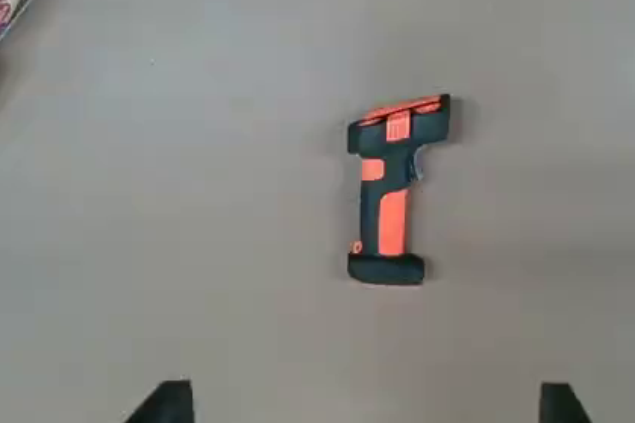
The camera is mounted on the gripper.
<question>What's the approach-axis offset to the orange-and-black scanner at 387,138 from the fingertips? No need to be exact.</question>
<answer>41cm</answer>
